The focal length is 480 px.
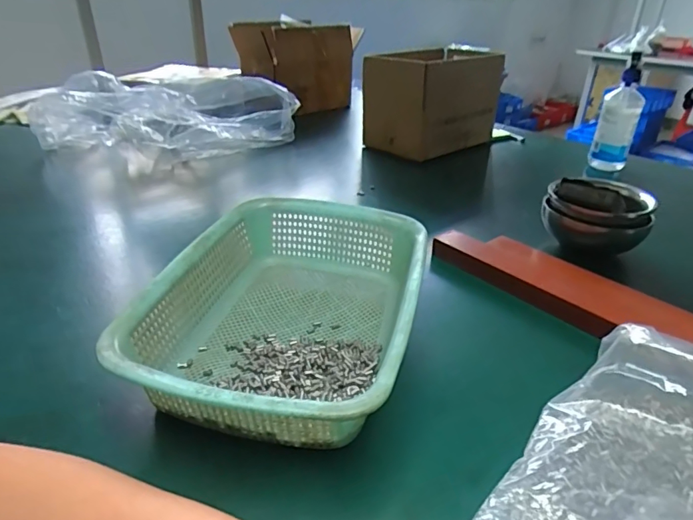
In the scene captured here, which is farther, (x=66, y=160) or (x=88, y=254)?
(x=66, y=160)

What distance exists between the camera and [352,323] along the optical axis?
0.495 metres

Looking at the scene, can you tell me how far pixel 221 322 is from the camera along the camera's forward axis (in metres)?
0.479

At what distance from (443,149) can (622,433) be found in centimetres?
75.1

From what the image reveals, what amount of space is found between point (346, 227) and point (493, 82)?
646mm

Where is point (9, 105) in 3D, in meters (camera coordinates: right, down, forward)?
(-0.832, -0.382, 1.178)

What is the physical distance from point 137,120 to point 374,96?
0.505 meters

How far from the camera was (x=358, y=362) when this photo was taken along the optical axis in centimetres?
42.5

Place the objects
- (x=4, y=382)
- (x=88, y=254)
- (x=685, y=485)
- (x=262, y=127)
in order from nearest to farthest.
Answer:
(x=685, y=485)
(x=4, y=382)
(x=88, y=254)
(x=262, y=127)

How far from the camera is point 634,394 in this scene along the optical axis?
1.299 ft

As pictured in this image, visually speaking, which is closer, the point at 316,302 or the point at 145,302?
the point at 145,302

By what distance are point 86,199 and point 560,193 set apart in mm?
957

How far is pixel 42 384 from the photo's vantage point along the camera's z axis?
16.06 inches

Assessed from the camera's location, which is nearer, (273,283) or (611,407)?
(611,407)

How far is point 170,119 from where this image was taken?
100.5cm

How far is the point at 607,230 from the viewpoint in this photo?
1.977 feet

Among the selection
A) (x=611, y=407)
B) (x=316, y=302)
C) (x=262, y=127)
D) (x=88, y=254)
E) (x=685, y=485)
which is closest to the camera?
(x=685, y=485)

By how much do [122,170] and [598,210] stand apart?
908 millimetres

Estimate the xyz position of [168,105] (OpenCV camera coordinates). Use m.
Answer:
(-0.389, -0.338, 1.043)

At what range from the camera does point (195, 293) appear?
1.495 ft

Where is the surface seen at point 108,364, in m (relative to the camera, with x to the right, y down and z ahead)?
(-0.162, 0.071, 0.324)

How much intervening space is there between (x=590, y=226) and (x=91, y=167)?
95.1 centimetres

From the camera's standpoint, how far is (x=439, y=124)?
958 millimetres
